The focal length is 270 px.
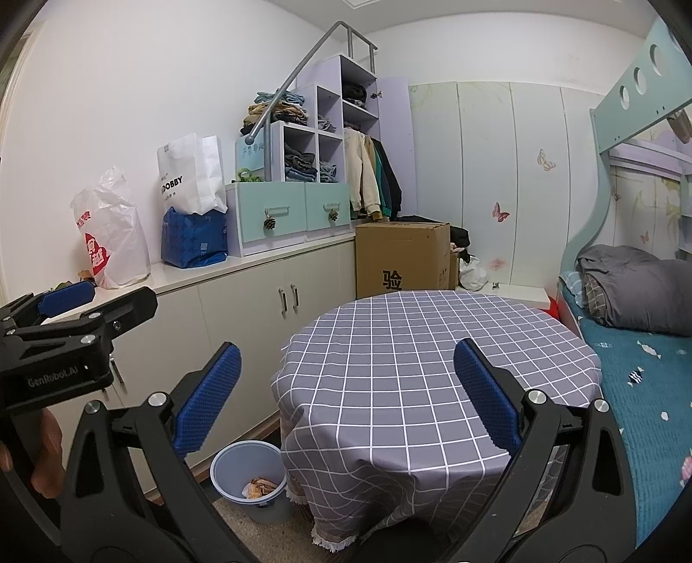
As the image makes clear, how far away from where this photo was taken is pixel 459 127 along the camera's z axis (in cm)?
158.9

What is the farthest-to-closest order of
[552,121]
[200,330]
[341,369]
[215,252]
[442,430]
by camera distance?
[552,121] > [215,252] > [200,330] > [341,369] > [442,430]

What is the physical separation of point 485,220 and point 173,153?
6.046 feet

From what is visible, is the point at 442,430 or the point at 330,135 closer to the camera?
the point at 442,430

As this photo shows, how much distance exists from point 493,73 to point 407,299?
184.9cm

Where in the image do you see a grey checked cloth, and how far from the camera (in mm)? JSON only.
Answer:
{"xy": [433, 347], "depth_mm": 437}

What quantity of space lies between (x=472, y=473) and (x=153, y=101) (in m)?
1.551

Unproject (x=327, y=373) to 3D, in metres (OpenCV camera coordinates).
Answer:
(-0.029, 0.162, 0.381)

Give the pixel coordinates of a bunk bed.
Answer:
(640,329)

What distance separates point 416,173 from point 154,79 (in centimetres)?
179.6

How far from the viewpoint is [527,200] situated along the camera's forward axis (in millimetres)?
1463

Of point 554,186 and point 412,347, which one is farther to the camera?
point 554,186

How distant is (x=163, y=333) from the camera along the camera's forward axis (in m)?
0.636

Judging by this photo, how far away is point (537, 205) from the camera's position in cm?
142.7

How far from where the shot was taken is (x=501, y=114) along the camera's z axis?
4.599ft

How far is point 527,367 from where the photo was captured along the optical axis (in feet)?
1.082

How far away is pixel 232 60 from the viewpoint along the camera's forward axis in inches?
43.29

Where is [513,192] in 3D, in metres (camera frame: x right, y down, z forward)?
(1.128, -0.494, 1.505)

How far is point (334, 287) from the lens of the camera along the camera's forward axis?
135.0 centimetres
